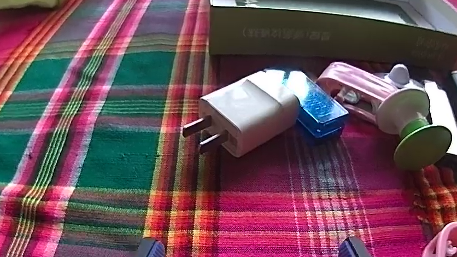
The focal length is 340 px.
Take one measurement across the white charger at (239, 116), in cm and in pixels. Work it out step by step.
True span ≈ 3.4 cm
Edges: (223, 87), (257, 146)
Apparent span = √((257 − 223)² + (146 − 87)²) = 68 px
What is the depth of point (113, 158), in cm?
15.4
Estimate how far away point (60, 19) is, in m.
0.252
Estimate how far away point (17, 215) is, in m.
0.126
